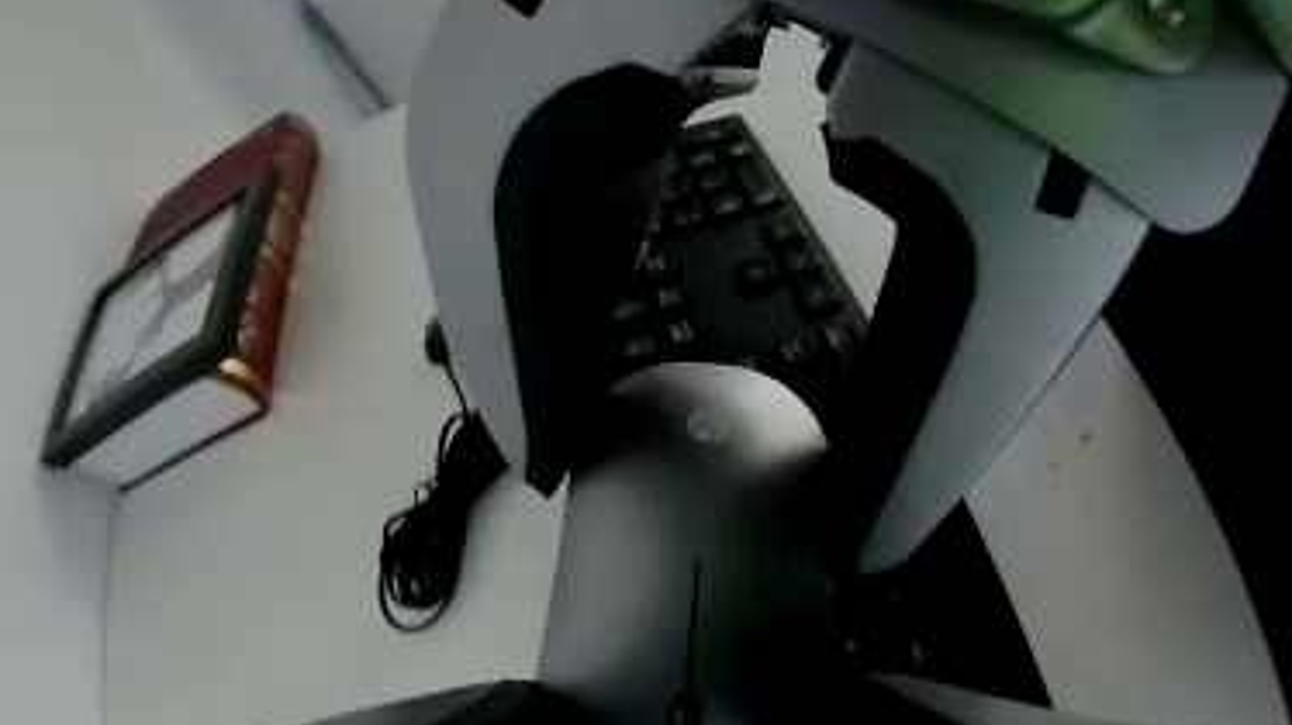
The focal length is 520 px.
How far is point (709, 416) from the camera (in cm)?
9.2
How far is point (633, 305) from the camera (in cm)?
21.8
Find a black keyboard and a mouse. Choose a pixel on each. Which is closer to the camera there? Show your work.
Black keyboard: at (716, 233), depth ≈ 23.2 cm
Mouse: at (685, 619), depth ≈ 7.4 cm
Comparison: 7.4 < 23.2
Answer: mouse
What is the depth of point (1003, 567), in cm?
17.4
